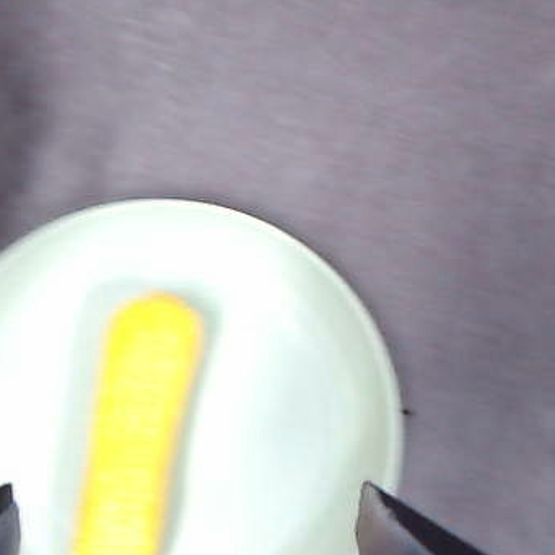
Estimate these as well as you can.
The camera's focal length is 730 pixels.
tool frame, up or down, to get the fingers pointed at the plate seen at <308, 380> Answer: In the gripper's frame, pointing straight at the plate seen at <308, 380> requires the gripper to move down.
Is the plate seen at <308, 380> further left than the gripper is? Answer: no
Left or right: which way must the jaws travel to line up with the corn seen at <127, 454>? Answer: With respect to the fingers, the corn seen at <127, 454> is located on the left.
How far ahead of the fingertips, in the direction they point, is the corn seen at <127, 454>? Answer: The along-axis distance from the fingertips to the corn seen at <127, 454> works out to 13.6 cm.
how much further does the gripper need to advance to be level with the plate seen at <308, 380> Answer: The fingertips would draw even with the plate seen at <308, 380> after a forward move of 18.5 cm.
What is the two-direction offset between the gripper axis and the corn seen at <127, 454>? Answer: The sideways and vertical offset from the gripper's axis to the corn seen at <127, 454> is 2.4 cm to the left and 6.4 cm down.
